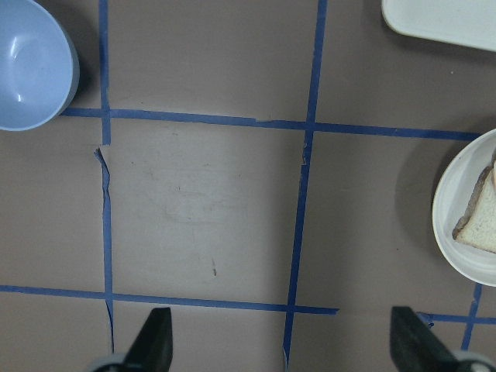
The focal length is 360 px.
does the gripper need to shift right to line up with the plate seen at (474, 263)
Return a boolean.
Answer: true
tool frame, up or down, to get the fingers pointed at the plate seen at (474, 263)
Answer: down
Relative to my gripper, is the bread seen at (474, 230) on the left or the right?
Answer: right
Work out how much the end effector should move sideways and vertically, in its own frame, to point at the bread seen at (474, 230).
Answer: right: 25.1 cm and down: 2.3 cm
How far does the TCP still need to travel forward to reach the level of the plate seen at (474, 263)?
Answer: approximately 28.0 cm
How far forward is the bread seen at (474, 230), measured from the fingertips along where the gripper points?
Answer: approximately 26.4 cm
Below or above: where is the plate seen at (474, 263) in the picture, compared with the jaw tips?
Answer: above
